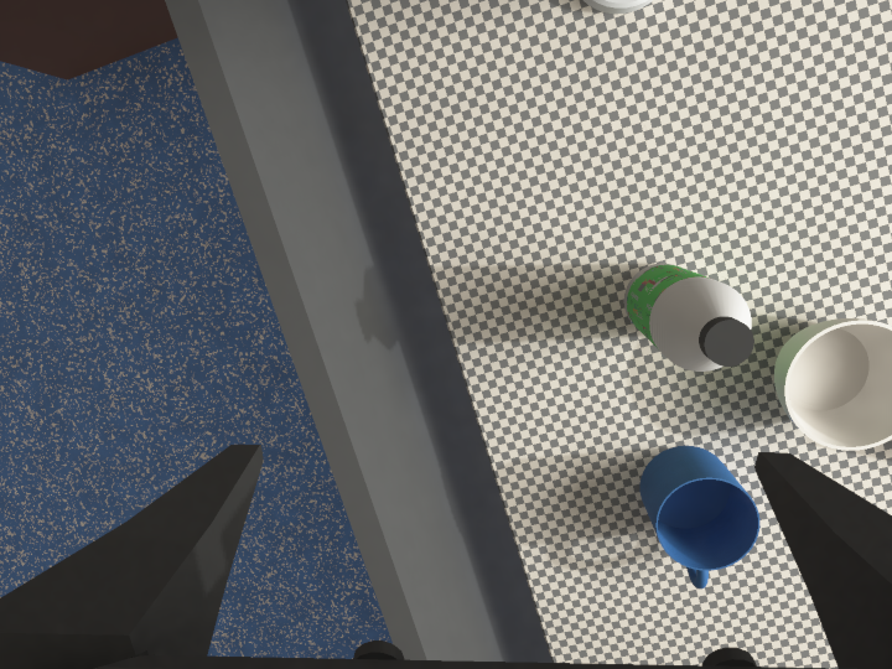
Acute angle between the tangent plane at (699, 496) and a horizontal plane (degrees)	0
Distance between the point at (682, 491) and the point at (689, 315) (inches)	10
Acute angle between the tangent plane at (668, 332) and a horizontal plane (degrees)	62
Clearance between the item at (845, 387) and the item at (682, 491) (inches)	3
